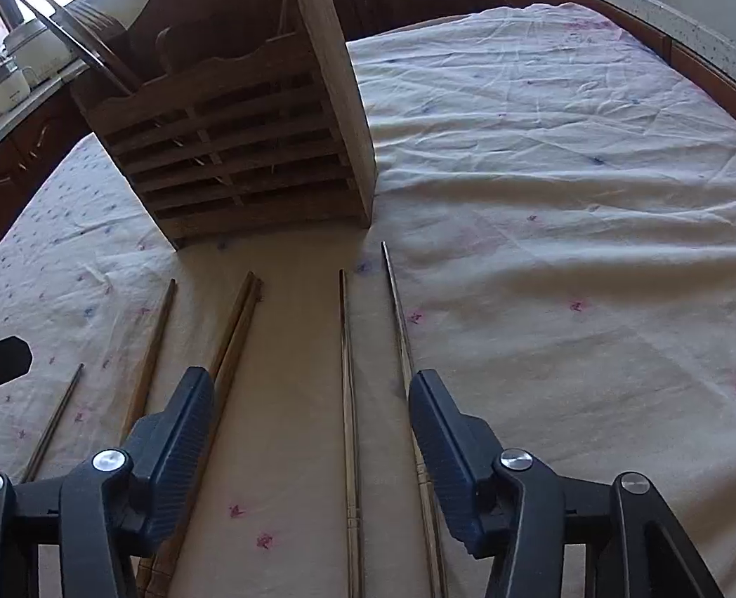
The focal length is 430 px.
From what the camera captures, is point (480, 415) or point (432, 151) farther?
point (432, 151)

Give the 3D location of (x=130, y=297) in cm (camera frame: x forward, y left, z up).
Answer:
(25.1, 15.3, -0.1)

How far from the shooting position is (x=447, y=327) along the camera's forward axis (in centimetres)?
19.0

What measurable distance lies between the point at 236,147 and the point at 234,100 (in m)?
0.029

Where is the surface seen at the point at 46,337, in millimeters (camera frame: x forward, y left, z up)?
(248, 229, -33)

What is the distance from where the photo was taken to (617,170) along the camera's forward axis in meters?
0.226

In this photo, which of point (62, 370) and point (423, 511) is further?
point (62, 370)

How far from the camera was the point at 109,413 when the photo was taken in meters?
0.195

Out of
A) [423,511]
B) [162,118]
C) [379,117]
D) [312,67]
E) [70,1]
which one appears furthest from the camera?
[70,1]

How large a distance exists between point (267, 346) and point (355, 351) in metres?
0.044

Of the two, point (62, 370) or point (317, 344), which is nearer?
point (317, 344)

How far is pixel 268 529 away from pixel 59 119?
157.9cm

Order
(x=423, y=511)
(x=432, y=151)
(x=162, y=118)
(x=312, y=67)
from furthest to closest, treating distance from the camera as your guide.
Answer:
(x=432, y=151), (x=162, y=118), (x=312, y=67), (x=423, y=511)

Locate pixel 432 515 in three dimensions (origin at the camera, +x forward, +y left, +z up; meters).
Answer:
(0.139, -0.025, -0.077)

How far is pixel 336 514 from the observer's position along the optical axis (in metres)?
0.146

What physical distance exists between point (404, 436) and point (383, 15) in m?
1.266

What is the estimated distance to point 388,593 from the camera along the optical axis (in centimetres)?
12.3

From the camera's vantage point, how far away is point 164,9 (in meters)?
0.199

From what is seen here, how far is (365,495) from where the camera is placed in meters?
0.149

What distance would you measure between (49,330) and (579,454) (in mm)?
330

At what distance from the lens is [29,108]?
97.9 centimetres

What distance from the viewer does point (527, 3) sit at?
2.186 feet

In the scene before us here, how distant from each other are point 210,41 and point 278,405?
0.624ft
